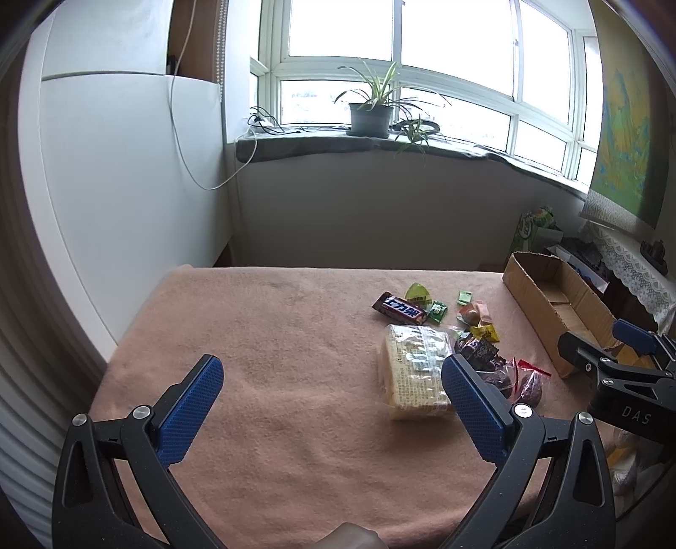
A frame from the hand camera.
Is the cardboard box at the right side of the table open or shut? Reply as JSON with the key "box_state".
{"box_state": "open"}
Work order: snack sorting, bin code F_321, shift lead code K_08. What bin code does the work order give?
The bin code on the work order is F_321.
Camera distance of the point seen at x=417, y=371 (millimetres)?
241
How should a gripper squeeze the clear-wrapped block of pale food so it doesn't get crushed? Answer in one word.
Gently
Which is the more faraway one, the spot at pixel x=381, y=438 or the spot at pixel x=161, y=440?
spot at pixel x=381, y=438
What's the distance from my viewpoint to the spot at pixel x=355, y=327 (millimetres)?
342
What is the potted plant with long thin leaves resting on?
The potted plant is on the windowsill.
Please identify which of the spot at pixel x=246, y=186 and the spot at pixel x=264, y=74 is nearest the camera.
spot at pixel x=246, y=186
